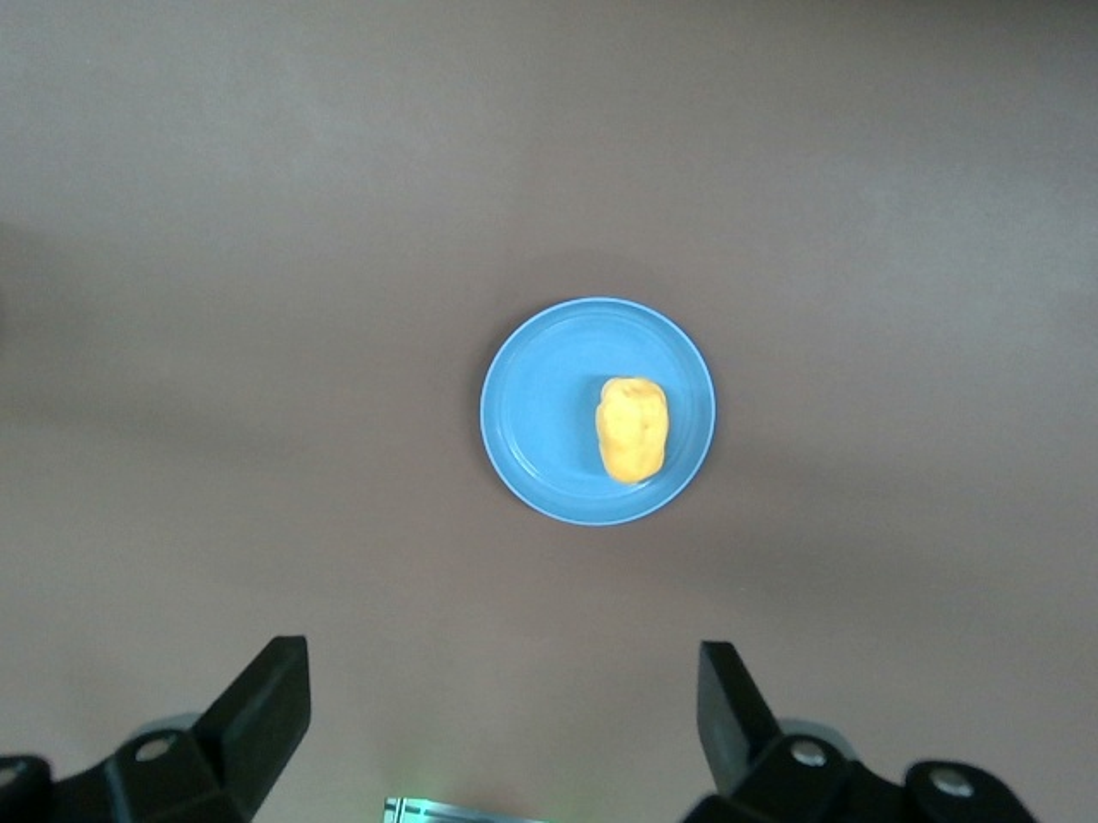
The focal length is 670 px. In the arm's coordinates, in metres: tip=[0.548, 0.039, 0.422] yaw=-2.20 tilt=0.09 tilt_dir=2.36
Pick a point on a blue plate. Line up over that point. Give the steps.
Blue plate: pixel (551, 369)
Going straight down, the gripper lands at: (542, 384)
Offset right in the picture ≈ 0.008 m
Offset up in the picture ≈ 0.013 m
Picture right, in the arm's axes = (cos(yaw), sin(yaw)) = (cos(-2.20), sin(-2.20)) = (-0.589, -0.808)
Picture up, in the arm's axes = (-sin(yaw), cos(yaw)) = (0.808, -0.589)
Move = offset right × picture right + offset up × picture up = 0.008 × (-0.589, -0.808) + 0.013 × (0.808, -0.589) = (0.006, -0.014) m
Goal = tip + move = (0.548, 0.039) + (0.006, -0.014) = (0.554, 0.025) m
Length of the move = √(0.006² + (-0.014)²) = 0.015 m
Lined up before moving (within 0.02 m)? 0.015 < 0.02, so yes
